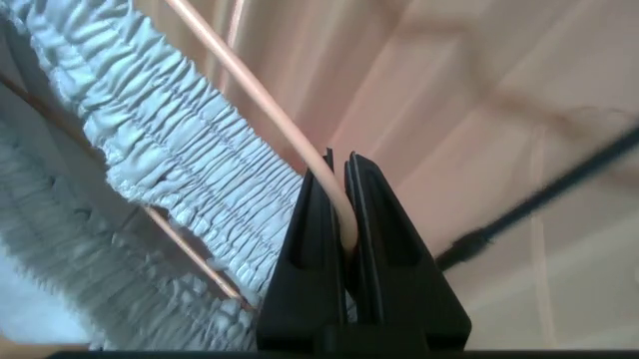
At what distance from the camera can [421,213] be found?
798 mm
